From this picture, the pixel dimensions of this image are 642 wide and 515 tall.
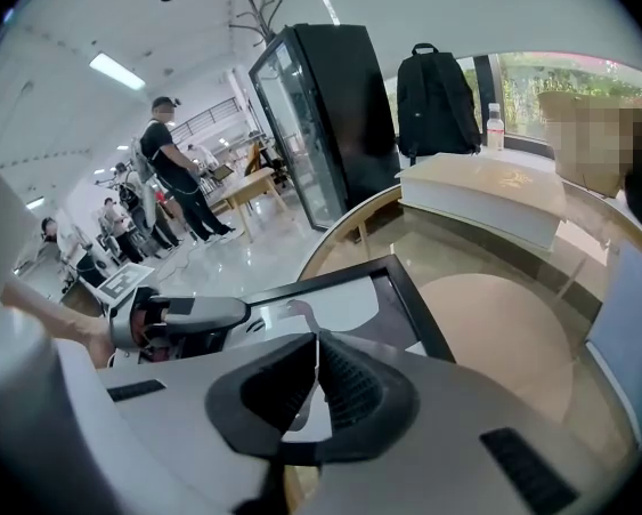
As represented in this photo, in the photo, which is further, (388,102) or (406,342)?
(388,102)

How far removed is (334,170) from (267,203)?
1812 mm

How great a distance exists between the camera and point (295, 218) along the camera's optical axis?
1.58 meters

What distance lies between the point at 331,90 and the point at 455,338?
0.93m

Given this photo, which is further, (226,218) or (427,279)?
(226,218)

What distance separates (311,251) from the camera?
248 millimetres

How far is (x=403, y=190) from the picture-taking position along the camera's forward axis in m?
0.25

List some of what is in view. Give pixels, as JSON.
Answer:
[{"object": "glass-fronted cabinet", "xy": [325, 113]}]

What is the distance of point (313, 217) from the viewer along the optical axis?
116.0 centimetres

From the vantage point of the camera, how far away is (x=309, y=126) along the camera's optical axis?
0.65 meters

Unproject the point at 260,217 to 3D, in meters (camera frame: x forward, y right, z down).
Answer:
(1.972, -0.725, -0.475)

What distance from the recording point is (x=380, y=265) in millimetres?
166

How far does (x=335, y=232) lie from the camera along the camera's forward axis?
0.27 m

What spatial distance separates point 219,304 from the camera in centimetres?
14.9

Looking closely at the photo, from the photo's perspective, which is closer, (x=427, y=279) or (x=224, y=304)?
(x=224, y=304)

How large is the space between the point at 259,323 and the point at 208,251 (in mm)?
2032

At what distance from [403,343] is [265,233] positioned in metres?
1.59

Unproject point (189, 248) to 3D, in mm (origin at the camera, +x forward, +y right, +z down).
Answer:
(2150, -1900, -112)
